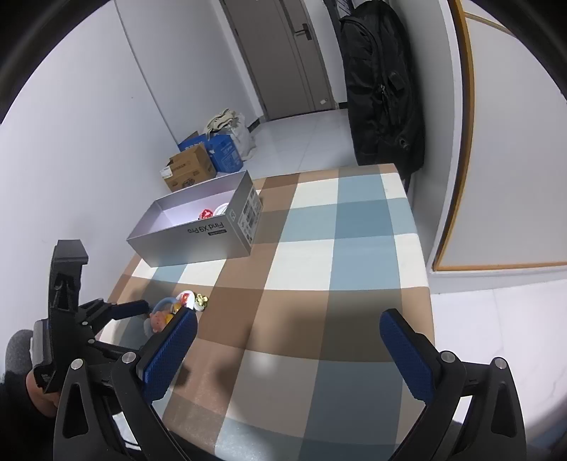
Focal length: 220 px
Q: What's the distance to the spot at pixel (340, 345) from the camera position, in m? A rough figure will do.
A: 0.15
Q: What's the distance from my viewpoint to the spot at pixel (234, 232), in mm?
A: 224
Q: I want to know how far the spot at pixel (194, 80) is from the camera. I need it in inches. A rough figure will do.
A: 49
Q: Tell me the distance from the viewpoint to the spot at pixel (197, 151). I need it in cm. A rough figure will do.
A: 105
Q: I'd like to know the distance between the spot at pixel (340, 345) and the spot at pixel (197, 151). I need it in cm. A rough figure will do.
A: 122
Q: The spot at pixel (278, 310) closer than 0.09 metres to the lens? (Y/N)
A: N
